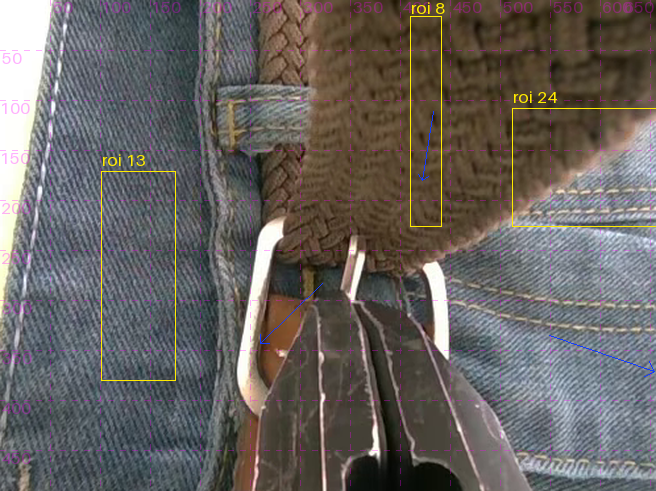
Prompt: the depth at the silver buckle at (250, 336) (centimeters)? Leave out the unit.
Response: 9.6

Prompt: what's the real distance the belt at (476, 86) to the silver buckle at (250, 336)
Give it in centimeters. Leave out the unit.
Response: 6.2

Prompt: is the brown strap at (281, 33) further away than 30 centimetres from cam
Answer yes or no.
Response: No.

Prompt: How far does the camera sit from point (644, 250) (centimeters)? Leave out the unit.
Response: 13.7

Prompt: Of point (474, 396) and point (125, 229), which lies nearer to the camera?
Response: point (474, 396)

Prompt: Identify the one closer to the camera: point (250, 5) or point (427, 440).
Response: point (427, 440)

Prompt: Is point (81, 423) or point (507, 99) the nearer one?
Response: point (507, 99)

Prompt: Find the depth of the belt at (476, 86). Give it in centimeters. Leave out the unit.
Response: 5.4

